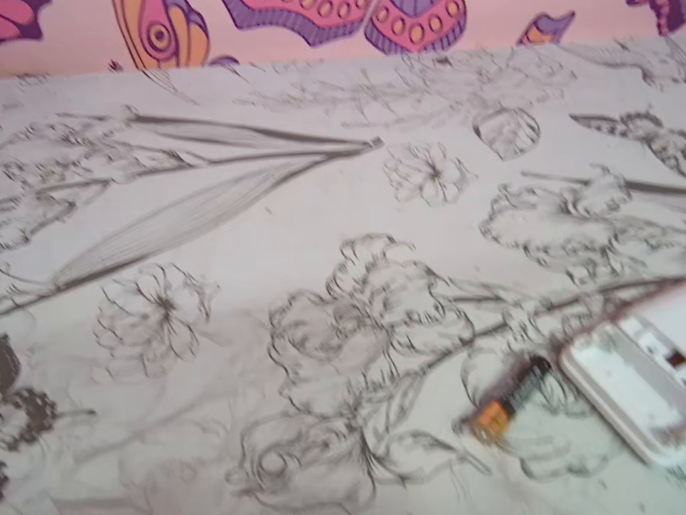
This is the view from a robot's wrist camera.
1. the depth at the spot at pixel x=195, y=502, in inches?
It's roughly 6.3 inches from the lens.
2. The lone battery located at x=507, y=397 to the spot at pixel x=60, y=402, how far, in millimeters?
175 millimeters
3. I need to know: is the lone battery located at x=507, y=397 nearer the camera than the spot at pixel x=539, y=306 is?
Yes
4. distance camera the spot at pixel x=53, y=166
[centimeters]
Somewhere near 30.3 centimeters.
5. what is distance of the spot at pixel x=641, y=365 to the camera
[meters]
0.188 meters.
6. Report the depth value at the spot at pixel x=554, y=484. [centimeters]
The camera is 16.5 centimeters from the spot at pixel x=554, y=484.
